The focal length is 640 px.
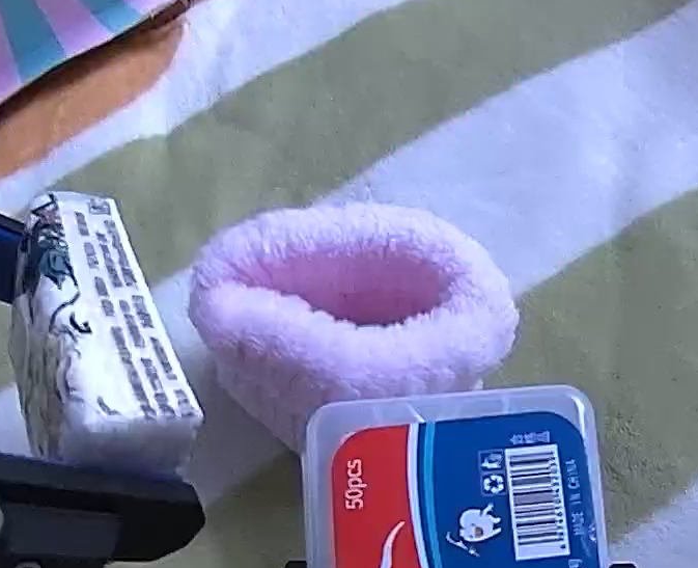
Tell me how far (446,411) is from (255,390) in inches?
1.98

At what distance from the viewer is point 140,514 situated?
9.6 centimetres

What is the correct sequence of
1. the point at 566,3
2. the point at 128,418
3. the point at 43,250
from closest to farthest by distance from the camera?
the point at 128,418, the point at 43,250, the point at 566,3

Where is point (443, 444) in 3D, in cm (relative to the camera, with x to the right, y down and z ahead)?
(1.6, 2.7, 10.3)

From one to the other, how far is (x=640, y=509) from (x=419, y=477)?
7.8cm

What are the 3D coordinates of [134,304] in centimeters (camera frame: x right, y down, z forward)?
(-3.9, 0.2, 11.0)

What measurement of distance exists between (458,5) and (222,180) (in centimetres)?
11.9

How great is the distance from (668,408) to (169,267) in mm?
158

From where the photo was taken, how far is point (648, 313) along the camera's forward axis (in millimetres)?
165

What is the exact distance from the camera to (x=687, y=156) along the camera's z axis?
0.610 ft

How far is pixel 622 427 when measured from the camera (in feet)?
0.50

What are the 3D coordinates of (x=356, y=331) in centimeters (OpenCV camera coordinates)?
(0.2, 1.0, 13.2)

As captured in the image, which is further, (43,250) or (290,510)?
(290,510)

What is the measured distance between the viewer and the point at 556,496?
95 millimetres

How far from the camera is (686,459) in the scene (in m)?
0.14

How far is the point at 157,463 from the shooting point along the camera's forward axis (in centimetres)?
9.9

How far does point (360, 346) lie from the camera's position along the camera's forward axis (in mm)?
130

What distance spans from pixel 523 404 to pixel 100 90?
231 millimetres

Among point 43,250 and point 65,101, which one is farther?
point 65,101

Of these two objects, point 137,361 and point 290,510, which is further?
point 290,510

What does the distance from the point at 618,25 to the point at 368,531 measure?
0.21 meters

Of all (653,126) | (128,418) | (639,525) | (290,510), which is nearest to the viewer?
(128,418)

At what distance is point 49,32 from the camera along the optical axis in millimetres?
245
